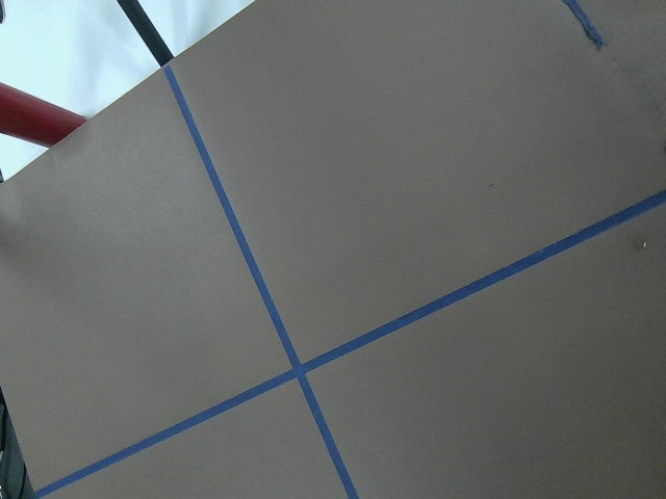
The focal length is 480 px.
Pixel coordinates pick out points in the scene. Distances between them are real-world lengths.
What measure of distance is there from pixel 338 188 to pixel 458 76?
0.162 m

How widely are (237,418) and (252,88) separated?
0.367 m

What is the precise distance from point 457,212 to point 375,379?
0.605 feet

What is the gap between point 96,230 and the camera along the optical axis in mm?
601

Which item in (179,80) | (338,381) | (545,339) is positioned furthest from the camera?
(179,80)

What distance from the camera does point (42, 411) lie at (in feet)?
1.993

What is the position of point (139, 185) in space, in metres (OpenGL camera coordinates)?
(-0.234, 0.081, -0.586)

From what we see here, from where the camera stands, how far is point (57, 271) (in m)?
0.615

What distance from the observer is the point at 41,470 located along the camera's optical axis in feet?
1.975

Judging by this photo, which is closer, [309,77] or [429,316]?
[429,316]

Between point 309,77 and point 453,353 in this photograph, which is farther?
point 309,77

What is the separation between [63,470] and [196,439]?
0.194 m

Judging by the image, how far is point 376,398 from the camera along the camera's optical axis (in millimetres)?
482

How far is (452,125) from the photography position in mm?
477

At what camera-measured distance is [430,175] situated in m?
0.480

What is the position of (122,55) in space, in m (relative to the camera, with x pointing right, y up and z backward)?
(-0.317, 0.295, -0.724)

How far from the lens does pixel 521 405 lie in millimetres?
441

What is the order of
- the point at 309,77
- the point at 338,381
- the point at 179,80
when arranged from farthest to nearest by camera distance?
the point at 179,80
the point at 309,77
the point at 338,381

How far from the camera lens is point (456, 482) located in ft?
1.490

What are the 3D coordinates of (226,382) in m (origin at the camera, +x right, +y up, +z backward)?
(-0.118, -0.143, -0.533)

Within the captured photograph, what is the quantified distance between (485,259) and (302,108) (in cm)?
25.1

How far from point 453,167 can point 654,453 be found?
0.999ft

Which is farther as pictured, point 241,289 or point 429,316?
point 241,289
